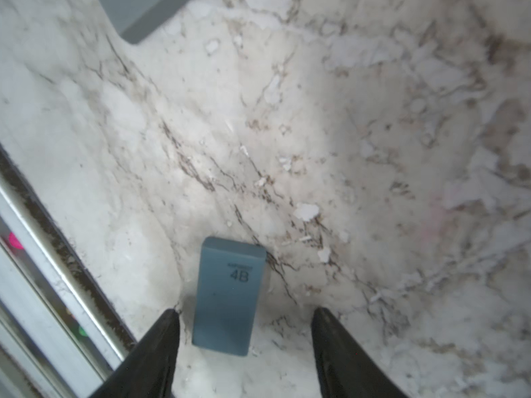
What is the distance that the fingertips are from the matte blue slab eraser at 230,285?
Around 2.1 cm.

